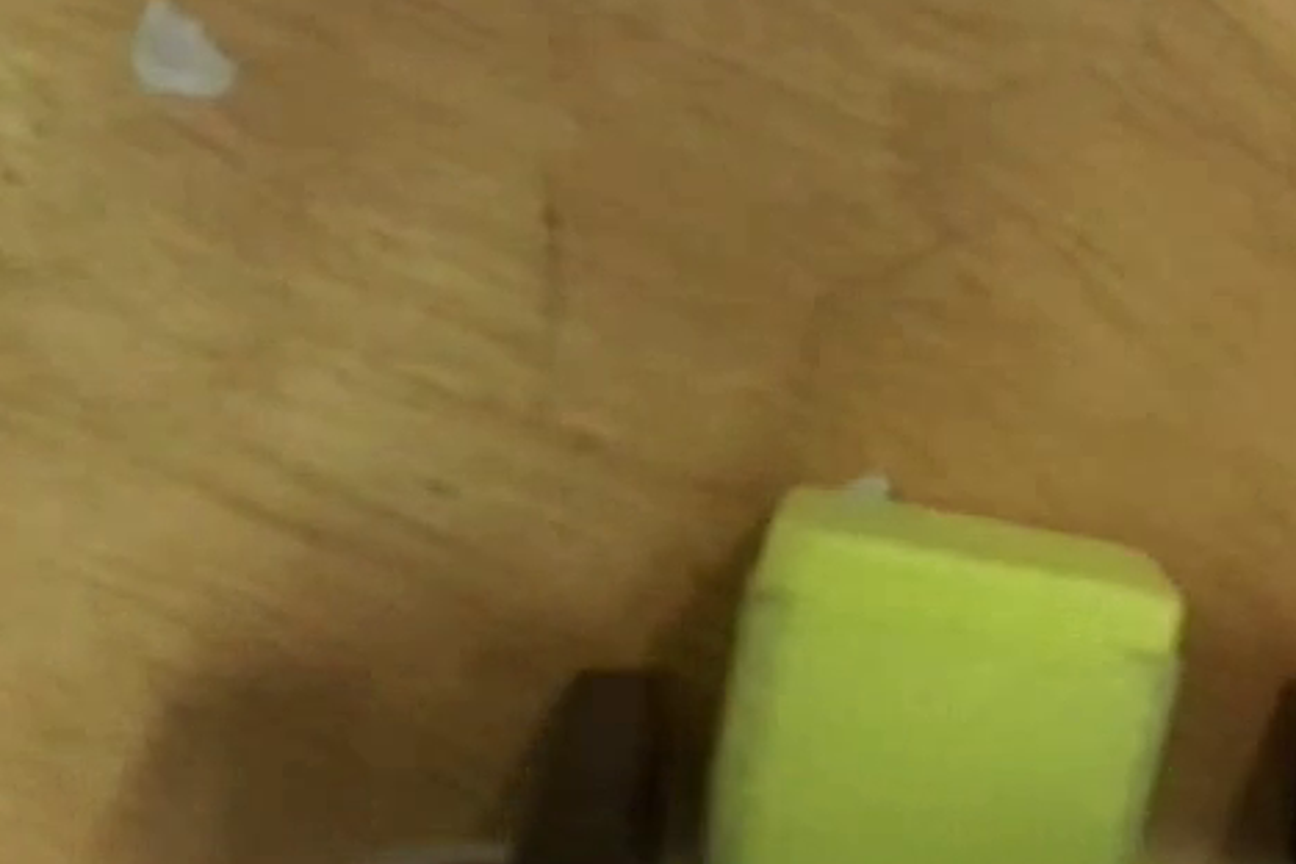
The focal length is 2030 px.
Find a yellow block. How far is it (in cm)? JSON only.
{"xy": [945, 807], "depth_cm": 15.6}
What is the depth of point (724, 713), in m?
0.174
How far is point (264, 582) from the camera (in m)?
0.170
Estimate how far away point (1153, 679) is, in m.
0.154
